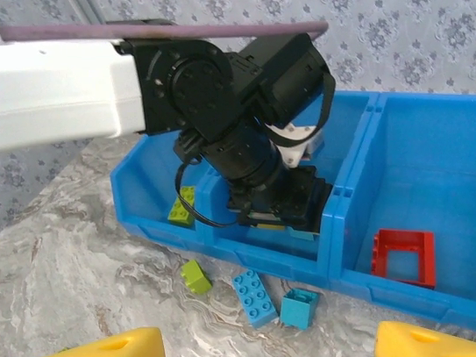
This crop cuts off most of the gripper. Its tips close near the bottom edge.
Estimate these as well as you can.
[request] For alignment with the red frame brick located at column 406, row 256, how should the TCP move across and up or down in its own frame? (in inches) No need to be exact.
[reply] Right by 6 in; down by 6 in.
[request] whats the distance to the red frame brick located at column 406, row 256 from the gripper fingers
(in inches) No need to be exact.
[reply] Approximately 13 in.
